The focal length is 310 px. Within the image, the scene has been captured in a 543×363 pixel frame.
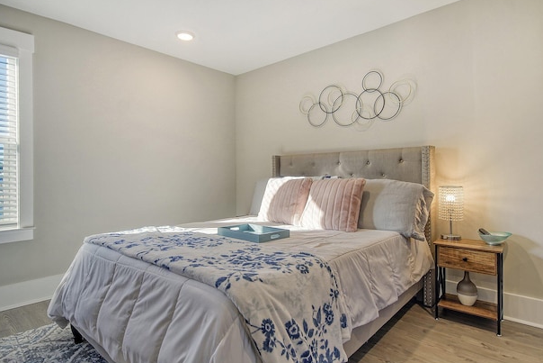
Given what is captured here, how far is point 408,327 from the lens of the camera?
2.25 metres

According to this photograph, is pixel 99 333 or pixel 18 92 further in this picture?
pixel 18 92

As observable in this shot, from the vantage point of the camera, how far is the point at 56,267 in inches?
116

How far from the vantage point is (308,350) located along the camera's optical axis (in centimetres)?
128

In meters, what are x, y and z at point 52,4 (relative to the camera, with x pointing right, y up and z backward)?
(-1.82, 1.48, -2.60)

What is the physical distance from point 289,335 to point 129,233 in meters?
1.45

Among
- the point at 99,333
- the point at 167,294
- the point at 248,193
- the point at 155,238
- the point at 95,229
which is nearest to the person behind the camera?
the point at 167,294

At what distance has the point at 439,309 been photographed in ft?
8.30

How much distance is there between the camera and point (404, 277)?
2.16 meters

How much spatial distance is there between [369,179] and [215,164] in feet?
7.13

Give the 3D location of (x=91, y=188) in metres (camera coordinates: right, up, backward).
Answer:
(-1.79, -0.07, -3.12)

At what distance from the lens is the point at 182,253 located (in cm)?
160

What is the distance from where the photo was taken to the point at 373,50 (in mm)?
3063

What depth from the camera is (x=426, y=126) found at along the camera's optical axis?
9.03 feet

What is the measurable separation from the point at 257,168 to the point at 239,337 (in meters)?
3.19

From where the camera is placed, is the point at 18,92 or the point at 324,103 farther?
the point at 324,103

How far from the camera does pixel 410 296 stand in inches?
95.2

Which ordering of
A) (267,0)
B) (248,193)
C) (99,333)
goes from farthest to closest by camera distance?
(248,193), (267,0), (99,333)

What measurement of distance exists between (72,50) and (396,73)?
10.1ft

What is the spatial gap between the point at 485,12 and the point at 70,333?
3.92m

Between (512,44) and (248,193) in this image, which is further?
(248,193)

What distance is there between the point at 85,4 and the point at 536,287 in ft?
13.6

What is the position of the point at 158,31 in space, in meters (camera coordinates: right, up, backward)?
(-1.11, 1.48, -3.06)
